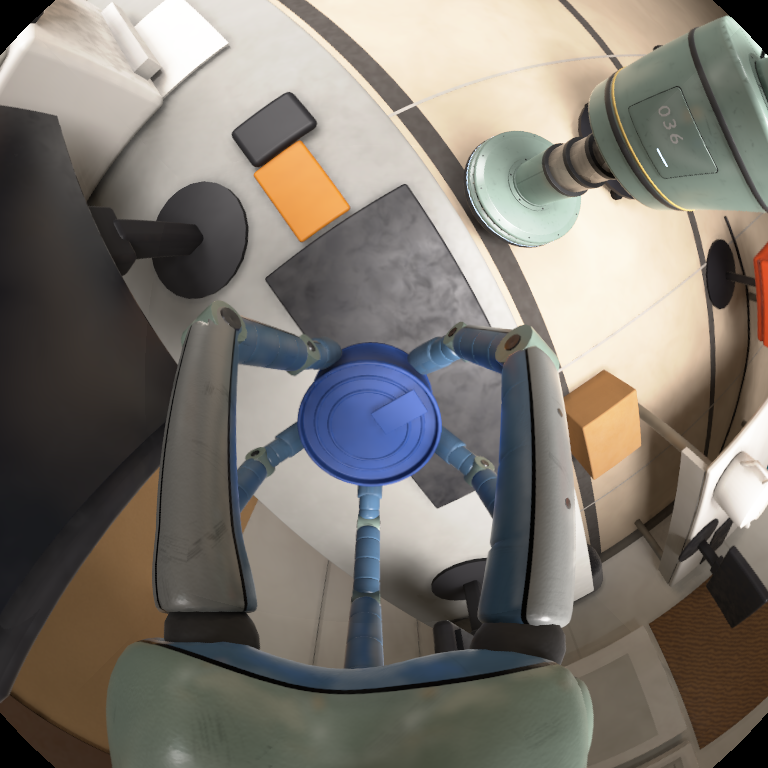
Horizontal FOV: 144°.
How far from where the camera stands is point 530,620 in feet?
0.095

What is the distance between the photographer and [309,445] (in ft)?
0.507

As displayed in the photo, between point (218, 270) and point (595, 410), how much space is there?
1.493 m

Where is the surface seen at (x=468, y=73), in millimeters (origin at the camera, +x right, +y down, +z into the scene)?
(371, -1365, 799)

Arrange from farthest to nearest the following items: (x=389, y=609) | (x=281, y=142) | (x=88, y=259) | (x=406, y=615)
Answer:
(x=406, y=615) → (x=389, y=609) → (x=281, y=142) → (x=88, y=259)

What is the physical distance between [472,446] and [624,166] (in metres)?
0.610

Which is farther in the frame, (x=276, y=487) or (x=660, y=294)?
(x=660, y=294)

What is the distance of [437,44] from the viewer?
2.401ft

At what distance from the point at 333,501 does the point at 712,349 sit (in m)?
2.610

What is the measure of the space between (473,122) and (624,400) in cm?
139.9

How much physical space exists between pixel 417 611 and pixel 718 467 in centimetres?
144.4

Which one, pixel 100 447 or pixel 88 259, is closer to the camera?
pixel 100 447

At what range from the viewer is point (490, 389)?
0.537 m

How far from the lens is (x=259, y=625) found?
2.998 ft

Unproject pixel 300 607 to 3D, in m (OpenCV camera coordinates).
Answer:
(-0.407, 1.089, 1.168)

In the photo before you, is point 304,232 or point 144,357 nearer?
point 144,357

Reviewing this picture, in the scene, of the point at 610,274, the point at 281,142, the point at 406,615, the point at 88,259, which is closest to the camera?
the point at 88,259

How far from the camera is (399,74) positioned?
81.8 centimetres

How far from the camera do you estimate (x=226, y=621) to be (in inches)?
1.12

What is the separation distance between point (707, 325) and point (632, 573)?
211.1 centimetres

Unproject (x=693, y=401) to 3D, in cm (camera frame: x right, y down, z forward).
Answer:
(230.1, 13.0, 142.3)

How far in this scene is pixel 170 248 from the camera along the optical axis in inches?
14.02

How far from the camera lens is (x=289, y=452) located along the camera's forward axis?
0.156m
